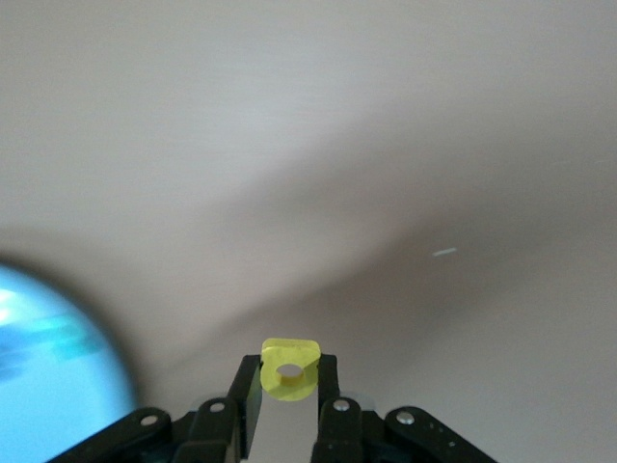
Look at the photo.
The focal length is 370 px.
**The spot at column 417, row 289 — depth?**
23.2 centimetres

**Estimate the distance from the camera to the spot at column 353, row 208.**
22.1 centimetres

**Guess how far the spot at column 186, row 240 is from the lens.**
22.7 centimetres

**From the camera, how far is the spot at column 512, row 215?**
22.0 centimetres

